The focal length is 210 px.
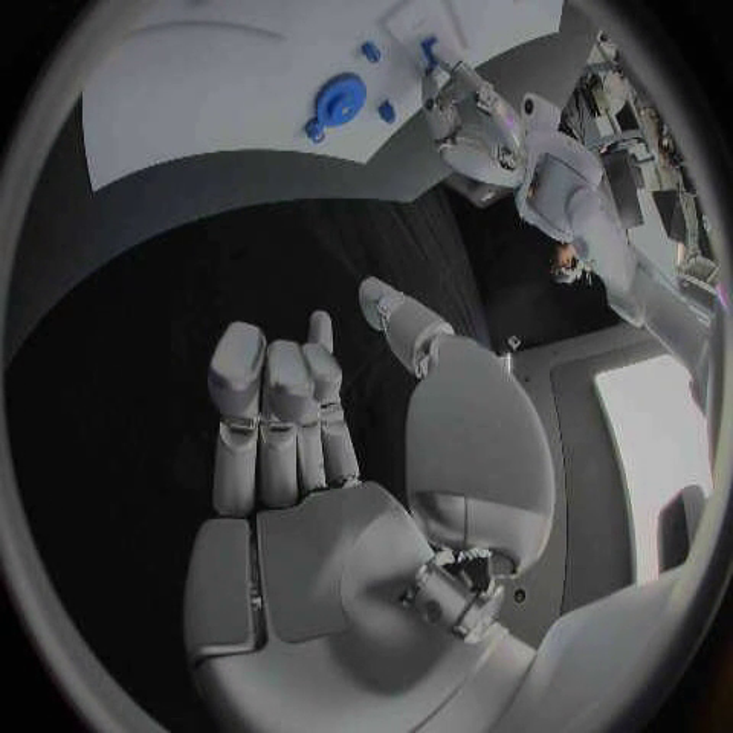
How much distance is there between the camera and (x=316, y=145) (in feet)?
0.702

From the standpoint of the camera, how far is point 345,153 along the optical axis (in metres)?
0.262

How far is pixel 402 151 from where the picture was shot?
0.333m

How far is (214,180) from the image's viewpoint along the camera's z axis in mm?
165

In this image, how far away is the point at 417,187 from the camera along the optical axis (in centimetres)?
57.8

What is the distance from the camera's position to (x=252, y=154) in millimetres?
170

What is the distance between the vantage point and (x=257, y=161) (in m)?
0.183

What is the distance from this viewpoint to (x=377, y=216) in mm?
1052

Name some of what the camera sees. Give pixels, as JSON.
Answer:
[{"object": "disc", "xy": [336, 107]}]
